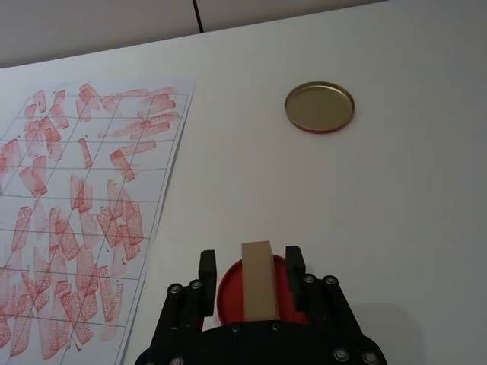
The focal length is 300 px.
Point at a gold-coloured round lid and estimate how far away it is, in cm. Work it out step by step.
Location: (320, 106)
Edge pixels: (284, 107), (354, 107)
Apparent span = 354 - 284 = 70 px
Physical span ≈ 6.5 cm
Distance from the camera = focal length × physical span / apparent span = 300 × 6.5 / 70 = 27.9 cm
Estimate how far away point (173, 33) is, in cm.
38.3
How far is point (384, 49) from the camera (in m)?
0.323
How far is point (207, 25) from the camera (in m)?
0.378
